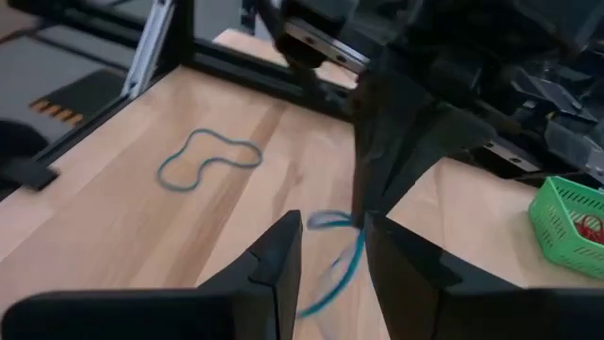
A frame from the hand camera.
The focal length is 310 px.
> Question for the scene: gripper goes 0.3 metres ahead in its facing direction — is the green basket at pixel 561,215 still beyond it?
No
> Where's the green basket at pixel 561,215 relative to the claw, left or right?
Right
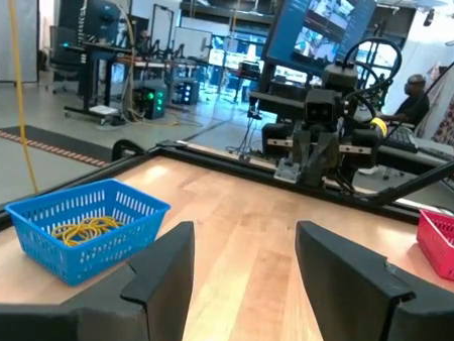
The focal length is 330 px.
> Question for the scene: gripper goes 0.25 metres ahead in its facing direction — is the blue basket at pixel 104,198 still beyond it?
Yes
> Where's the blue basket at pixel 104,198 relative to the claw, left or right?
Left
